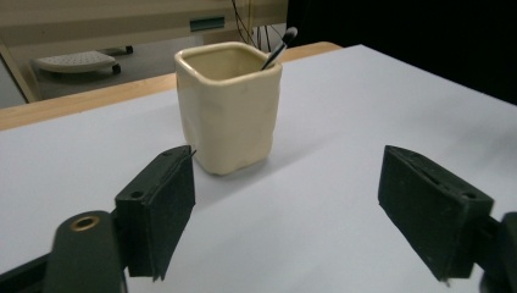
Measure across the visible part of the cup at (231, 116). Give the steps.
Actual span ≈ 12.7 cm
Edge pixels: (226, 43), (236, 168)
Apparent span = √((236 − 226)² + (168 − 43)²) = 125 px
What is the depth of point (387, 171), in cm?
9.2
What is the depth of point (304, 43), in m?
1.504
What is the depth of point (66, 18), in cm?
109.1
